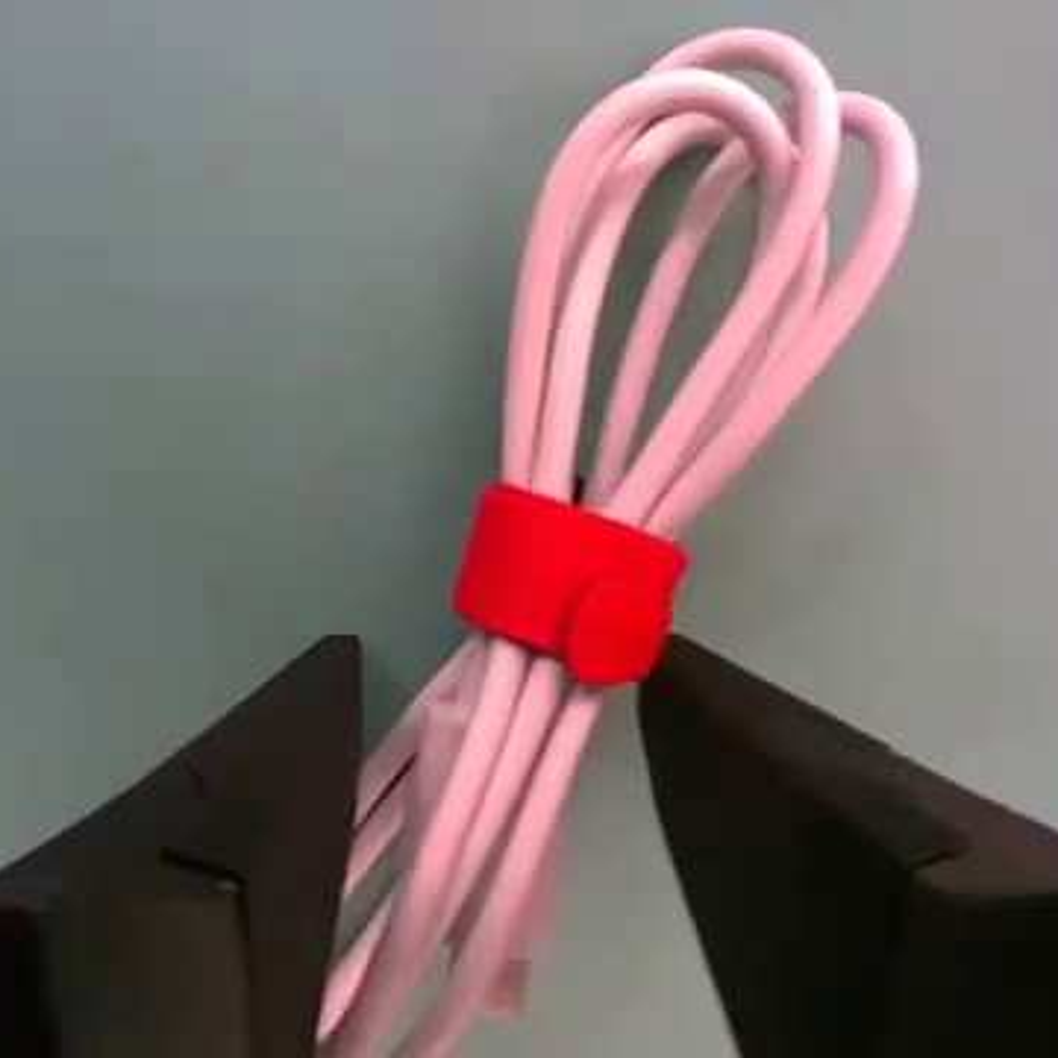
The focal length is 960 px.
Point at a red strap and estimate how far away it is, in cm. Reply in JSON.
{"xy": [571, 583], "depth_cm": 8.3}
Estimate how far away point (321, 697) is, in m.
0.09
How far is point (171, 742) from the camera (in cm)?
11.6
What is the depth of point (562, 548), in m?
0.08
